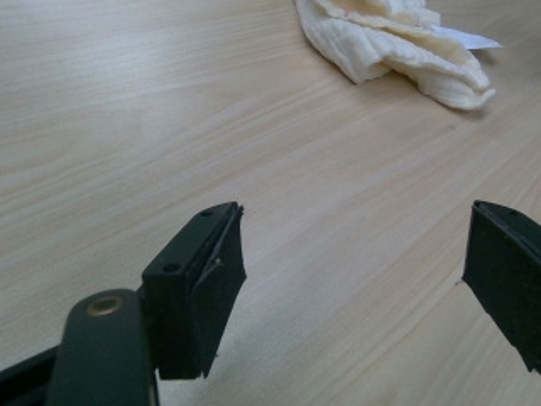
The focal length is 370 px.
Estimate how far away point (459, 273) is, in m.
0.186
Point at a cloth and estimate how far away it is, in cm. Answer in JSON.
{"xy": [372, 36], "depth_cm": 25.8}
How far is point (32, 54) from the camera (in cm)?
20.3
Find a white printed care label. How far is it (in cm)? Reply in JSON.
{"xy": [482, 43], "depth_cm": 32.7}
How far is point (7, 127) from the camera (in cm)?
17.3
